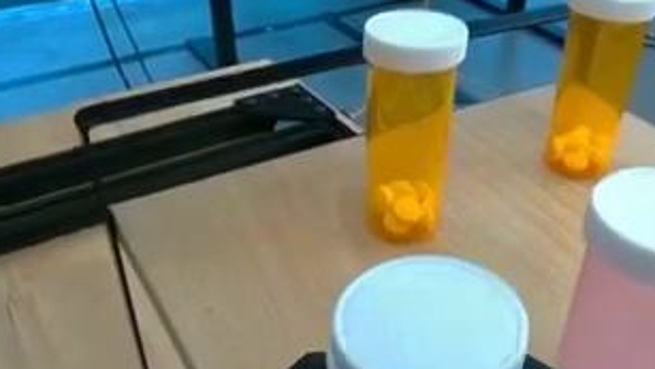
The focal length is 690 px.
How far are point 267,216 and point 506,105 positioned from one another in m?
0.116

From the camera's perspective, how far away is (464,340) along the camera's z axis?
0.088 meters

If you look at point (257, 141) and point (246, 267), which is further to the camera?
point (257, 141)

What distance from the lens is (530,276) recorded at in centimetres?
19.1

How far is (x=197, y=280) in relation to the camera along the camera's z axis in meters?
0.194

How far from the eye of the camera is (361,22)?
3.102 meters

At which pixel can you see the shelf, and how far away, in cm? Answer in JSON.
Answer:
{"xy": [208, 333], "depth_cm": 17.6}

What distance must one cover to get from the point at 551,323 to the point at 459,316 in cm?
9.5

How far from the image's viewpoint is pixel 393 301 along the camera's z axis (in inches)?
3.73

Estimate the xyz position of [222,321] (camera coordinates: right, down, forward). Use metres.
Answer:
(-0.027, 0.036, 0.179)

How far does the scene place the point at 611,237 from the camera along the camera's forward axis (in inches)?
4.39

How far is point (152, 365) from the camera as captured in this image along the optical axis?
36.1cm

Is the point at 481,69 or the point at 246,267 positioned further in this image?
the point at 481,69

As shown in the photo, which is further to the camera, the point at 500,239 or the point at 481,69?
the point at 481,69

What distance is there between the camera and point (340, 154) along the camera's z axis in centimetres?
24.9

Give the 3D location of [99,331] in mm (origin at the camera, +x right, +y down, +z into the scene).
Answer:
(-127, 82, 384)

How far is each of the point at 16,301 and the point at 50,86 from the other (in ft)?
7.888

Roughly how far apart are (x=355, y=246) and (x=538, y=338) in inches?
2.38
